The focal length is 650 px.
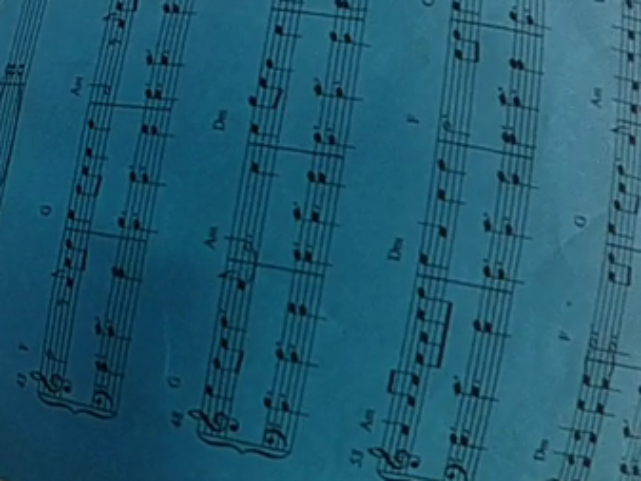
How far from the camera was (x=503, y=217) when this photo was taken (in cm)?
13.8

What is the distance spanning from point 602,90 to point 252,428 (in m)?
0.112

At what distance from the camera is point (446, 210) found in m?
0.140

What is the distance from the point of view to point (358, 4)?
5.72 inches

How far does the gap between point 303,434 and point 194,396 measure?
0.086 feet

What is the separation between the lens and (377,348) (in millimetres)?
139

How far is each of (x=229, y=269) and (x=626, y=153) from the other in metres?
0.095

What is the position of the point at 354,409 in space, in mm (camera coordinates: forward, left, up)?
(138, -8, -37)

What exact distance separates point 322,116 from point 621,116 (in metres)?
0.069

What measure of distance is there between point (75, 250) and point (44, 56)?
0.170 feet

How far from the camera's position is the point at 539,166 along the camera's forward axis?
139 millimetres

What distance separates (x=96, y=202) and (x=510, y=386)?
0.104 m

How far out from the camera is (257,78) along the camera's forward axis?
145 millimetres

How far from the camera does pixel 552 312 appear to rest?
0.136 m

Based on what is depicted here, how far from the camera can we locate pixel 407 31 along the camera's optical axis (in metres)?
0.144

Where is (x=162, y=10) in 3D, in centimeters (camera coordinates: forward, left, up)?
(14.9, 3.7, 5.7)

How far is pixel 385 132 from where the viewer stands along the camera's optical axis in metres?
0.142

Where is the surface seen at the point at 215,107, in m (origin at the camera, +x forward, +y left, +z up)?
(0.146, 0.024, 0.031)
